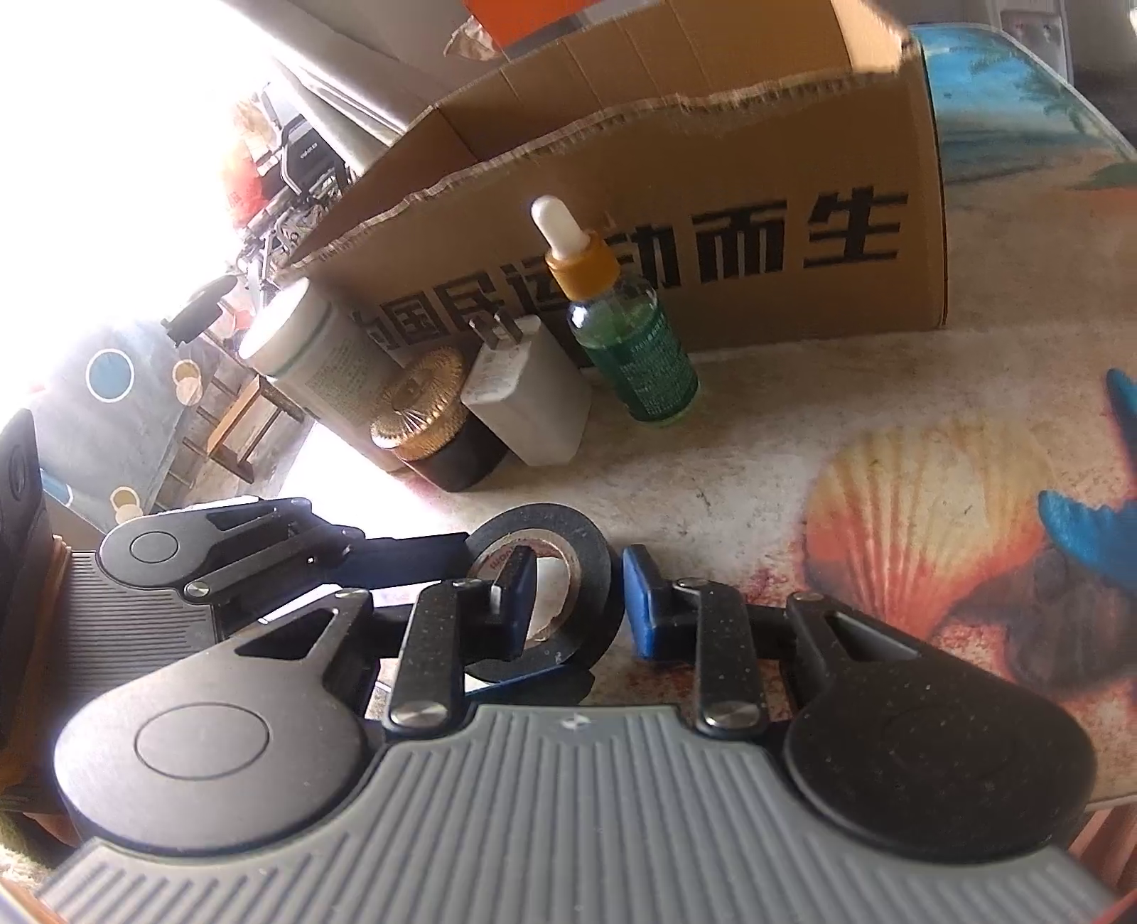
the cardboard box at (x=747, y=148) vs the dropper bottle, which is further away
My answer is the dropper bottle.
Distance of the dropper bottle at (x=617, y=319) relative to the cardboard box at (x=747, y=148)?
Best guess: 7.2 cm.
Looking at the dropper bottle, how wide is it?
Approximately 3.2 cm.
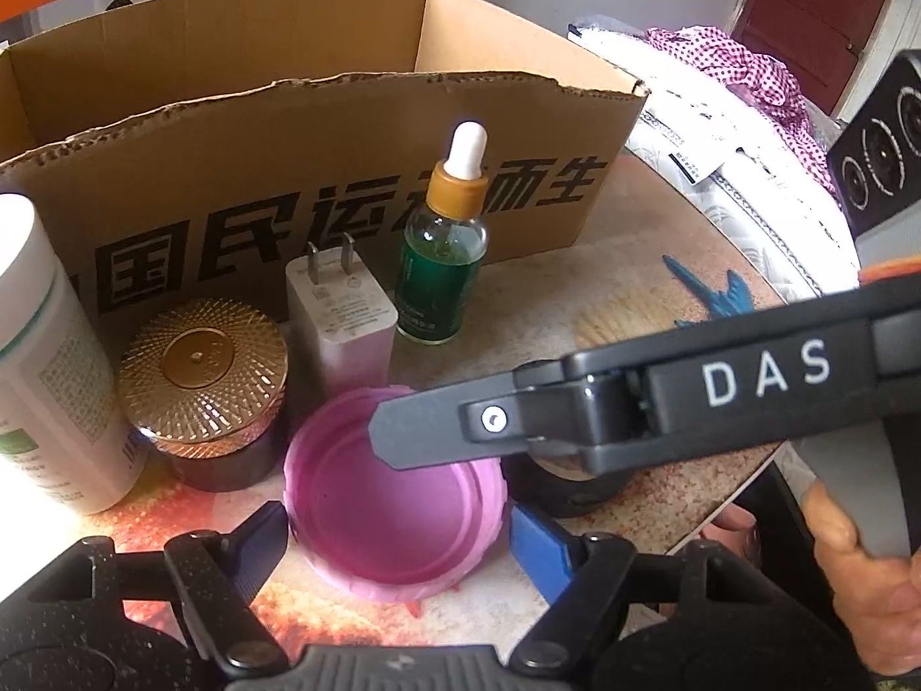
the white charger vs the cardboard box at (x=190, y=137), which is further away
My answer is the white charger.
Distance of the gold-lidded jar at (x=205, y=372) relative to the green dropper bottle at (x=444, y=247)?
Best guess: 9.8 cm.
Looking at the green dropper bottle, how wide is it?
Approximately 3.2 cm.
